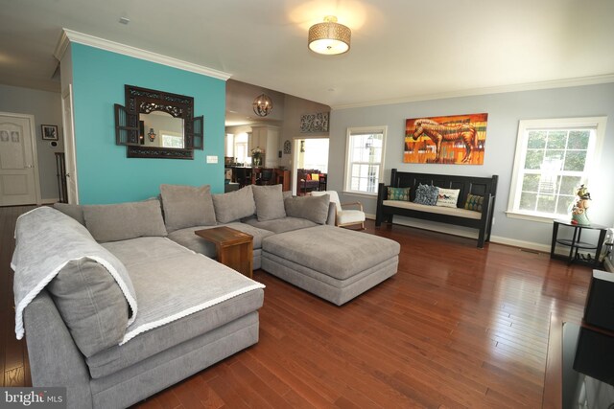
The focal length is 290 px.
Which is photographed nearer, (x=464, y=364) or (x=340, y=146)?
(x=464, y=364)

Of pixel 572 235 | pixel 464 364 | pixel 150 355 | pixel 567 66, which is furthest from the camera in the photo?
pixel 572 235

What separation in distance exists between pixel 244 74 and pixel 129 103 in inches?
68.7

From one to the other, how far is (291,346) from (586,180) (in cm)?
486

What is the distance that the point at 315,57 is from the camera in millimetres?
3867

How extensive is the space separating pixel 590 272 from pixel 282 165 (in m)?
7.49

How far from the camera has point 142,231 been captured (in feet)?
9.70

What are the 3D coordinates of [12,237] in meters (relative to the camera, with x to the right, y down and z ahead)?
(-4.34, 0.48, 4.34)

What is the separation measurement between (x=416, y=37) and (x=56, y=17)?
148 inches

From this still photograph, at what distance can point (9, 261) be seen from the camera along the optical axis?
3.38 m

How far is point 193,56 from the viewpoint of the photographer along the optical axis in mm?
3998

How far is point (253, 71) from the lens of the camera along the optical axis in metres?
4.52

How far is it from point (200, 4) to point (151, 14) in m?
0.64

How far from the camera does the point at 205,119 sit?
4.73 meters

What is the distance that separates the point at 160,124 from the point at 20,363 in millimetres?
3264

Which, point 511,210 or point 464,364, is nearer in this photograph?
point 464,364

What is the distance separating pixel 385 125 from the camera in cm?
626

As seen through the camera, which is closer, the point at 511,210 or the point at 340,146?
the point at 511,210

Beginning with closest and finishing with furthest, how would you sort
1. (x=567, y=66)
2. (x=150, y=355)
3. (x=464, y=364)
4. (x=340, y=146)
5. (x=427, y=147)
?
(x=150, y=355) < (x=464, y=364) < (x=567, y=66) < (x=427, y=147) < (x=340, y=146)

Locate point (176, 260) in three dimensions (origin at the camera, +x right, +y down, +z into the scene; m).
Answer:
(-1.03, 0.44, 2.32)

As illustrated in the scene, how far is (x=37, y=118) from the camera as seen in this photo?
21.6 feet

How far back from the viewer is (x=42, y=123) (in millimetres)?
6652

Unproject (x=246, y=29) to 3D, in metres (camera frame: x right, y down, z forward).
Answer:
(-0.64, -1.85, 3.10)
